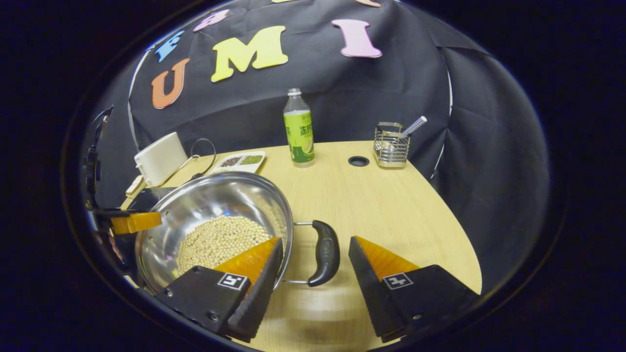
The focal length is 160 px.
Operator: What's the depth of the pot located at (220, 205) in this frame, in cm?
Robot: 24.2 cm
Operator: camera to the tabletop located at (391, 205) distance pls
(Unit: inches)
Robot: 9.7 in
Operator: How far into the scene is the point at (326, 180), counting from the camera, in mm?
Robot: 334 mm
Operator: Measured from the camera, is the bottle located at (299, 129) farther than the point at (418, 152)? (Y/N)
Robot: N
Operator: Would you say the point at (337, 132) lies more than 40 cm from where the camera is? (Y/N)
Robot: Y
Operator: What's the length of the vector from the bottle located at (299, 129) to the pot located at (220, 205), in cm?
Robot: 24.2 cm
